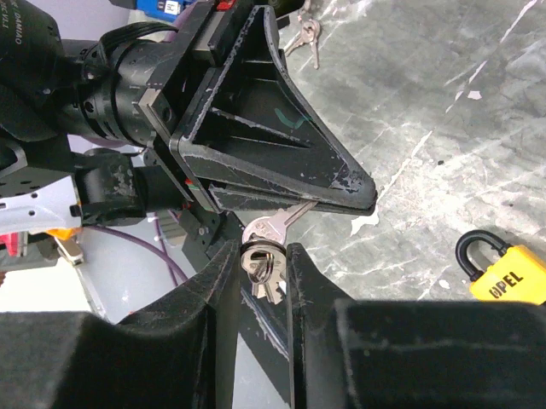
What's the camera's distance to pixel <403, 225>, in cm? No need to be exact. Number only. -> 30
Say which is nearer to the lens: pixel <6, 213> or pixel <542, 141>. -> pixel <542, 141>
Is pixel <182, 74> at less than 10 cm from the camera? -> nope
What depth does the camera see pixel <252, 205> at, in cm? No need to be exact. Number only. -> 18
